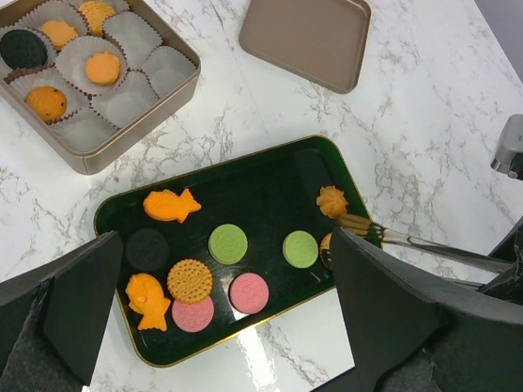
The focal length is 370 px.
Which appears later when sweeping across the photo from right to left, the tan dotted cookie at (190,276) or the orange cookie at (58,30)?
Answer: the orange cookie
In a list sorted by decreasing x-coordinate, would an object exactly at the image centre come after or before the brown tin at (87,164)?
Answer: before
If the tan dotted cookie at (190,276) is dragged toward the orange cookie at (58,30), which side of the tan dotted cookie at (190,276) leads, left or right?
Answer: left
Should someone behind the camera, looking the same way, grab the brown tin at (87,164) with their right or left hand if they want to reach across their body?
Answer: right
